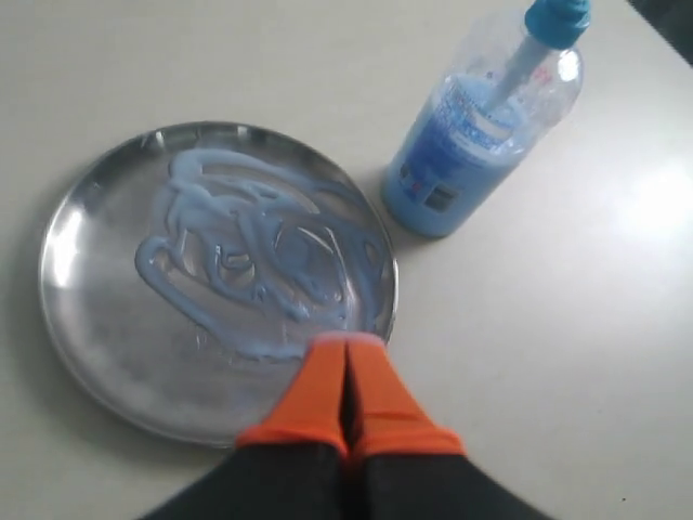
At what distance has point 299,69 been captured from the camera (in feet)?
1.738

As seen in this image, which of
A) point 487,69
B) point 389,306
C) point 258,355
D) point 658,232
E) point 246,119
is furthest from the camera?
point 658,232

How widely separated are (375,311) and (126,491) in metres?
0.206

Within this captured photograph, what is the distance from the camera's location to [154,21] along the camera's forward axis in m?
0.510

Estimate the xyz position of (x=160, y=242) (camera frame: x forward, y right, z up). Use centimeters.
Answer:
(40.6, -13.9, -0.5)

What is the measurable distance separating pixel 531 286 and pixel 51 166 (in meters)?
0.410

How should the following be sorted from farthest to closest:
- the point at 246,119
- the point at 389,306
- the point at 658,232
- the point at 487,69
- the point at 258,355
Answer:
the point at 658,232 → the point at 246,119 → the point at 389,306 → the point at 258,355 → the point at 487,69

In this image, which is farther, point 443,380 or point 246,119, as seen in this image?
point 246,119

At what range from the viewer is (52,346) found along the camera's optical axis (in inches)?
13.82

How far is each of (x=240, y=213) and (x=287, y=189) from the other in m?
0.049

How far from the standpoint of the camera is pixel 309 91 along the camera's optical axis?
1.705 feet

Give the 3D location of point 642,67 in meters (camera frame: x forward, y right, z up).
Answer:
(0.691, 0.382, 0.215)

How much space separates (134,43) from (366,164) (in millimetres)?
238

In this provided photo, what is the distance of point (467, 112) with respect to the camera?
35.9cm

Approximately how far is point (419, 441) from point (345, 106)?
1.545 feet

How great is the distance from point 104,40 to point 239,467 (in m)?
0.505

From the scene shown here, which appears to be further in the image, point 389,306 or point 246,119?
point 246,119

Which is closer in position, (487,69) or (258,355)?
(487,69)

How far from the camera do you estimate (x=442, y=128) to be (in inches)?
15.04

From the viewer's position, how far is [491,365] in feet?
1.417

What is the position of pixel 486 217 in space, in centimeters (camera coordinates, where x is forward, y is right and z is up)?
(50.6, 13.5, 1.8)

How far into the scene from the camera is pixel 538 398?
1.412ft

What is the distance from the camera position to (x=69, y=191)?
38.9cm
